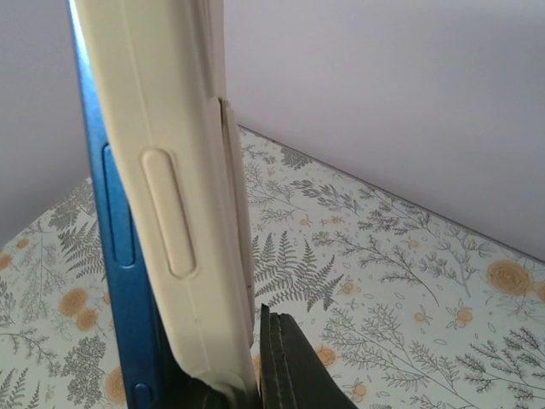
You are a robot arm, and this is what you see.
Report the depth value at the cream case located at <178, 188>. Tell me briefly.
Its depth is about 4.3 cm.
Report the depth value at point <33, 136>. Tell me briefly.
Its depth is about 58.7 cm.
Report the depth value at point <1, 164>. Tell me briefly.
Its depth is about 56.7 cm.
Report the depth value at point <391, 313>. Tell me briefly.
Its depth is about 39.8 cm.
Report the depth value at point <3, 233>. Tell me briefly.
Its depth is about 61.6 cm.
